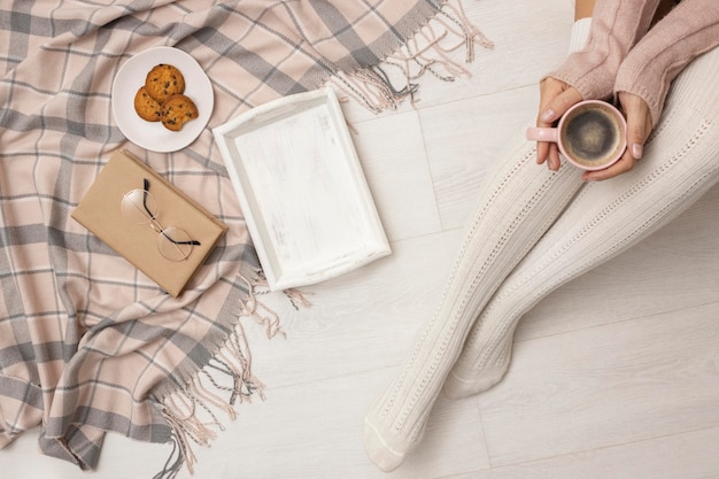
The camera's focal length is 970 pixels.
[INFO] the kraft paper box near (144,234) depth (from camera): 1.49 meters
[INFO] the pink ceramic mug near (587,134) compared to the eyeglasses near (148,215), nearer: the pink ceramic mug
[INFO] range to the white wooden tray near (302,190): 1.53 meters
